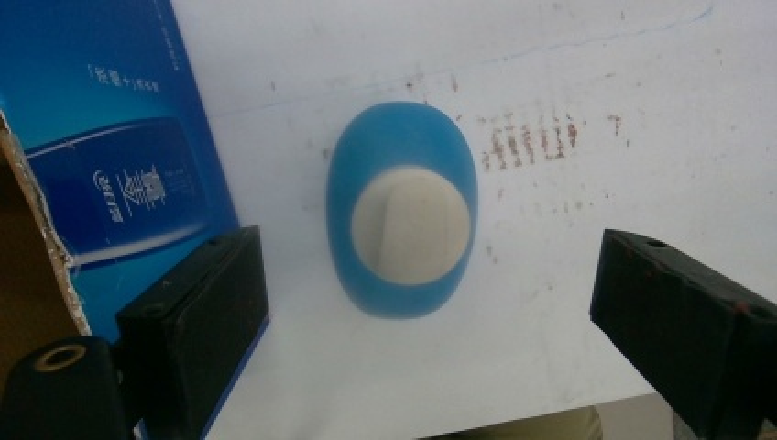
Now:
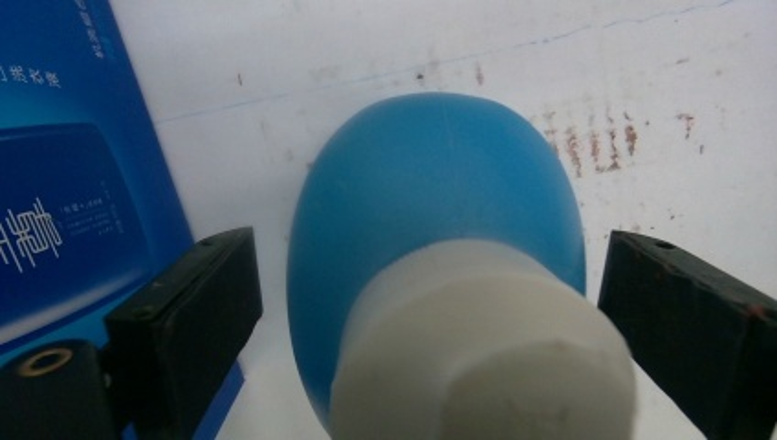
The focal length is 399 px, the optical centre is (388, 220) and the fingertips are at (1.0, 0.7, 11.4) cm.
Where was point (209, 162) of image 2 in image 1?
[249, 148]
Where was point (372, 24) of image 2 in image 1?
[373, 45]
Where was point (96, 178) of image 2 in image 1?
[178, 155]
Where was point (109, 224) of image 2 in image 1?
[186, 187]
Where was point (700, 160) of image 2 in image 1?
[628, 151]
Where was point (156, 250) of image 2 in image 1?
[212, 210]
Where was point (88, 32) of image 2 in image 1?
[170, 52]
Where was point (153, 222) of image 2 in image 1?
[210, 190]
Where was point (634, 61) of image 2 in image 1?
[574, 75]
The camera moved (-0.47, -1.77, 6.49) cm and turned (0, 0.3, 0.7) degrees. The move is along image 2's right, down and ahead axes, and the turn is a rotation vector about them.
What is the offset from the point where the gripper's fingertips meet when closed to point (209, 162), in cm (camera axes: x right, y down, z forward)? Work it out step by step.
In image 1: (249, 148)
Lens distortion: small
Without the rotation = (249, 148) rotated by (0, -0.3, -0.7) degrees = (246, 150)
Parallax in x = 246 - 209 = 37 px
Pixels from centre = 246 - 388 = -142 px
Depth = (focal length * move right - pixels from centre * move ahead) / parallax = (399 * (-0.47) - (-142) * 6.49) / 37 = (-187.53 - (-921.58)) / 37 = 734.05 / 37 = 19.8 cm
Right of the camera = (x - centre x) * depth / focal length = (209 - 388) * 19.8 / 399 = -8.9 cm
Down from the camera = (y - centre y) * depth / focal length = (162 - 220) * 19.8 / 399 = -2.9 cm
From the fingertips = (right, down, depth) - fingertips = (-8.9, -2.9, 19.8) - (1.0, 0.7, 11.4) = (-9.9, -3.6, 8.4) cm
Between the fingers? no
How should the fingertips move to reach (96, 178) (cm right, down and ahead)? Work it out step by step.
In image 1: (178, 155)
Lens distortion: small
Without the rotation = (178, 155) rotated by (0, -0.3, -0.7) degrees = (175, 157)
Parallax in x = 175 - 96 = 79 px
Pixels from centre = 175 - 388 = -213 px
Depth = (focal length * move right - pixels from centre * move ahead) / parallax = (399 * (-0.47) - (-213) * 6.49) / 79 = (-187.53 - (-1382.37)) / 79 = 1194.84 / 79 = 15.1 cm
Right of the camera = (x - centre x) * depth / focal length = (96 - 388) * 15.1 / 399 = -11.1 cm
Down from the camera = (y - centre y) * depth / focal length = (178 - 220) * 15.1 / 399 = -1.6 cm
From the fingertips = (right, down, depth) - fingertips = (-11.1, -1.6, 15.1) - (1.0, 0.7, 11.4) = (-12.1, -2.3, 3.7) cm
Between the fingers? no
